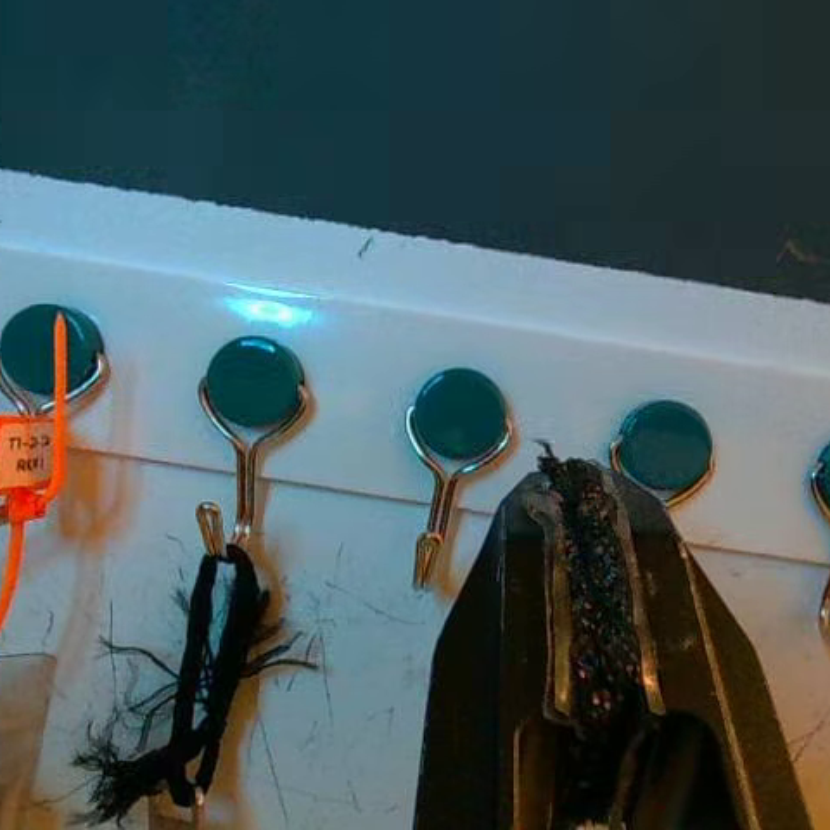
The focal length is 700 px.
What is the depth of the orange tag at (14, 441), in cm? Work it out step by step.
Physical size ≈ 1.3 cm
Edges: (12, 490), (16, 416)
Size in the image = sqrt((16 - 12)^2 + (490 - 416)^2) = 74 px
Depth = focal length * physical size / size in the image = 700 * 1.3 / 74 = 12.3 cm
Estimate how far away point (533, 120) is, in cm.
14.6
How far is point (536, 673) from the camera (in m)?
0.07
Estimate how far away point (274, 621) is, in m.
0.14
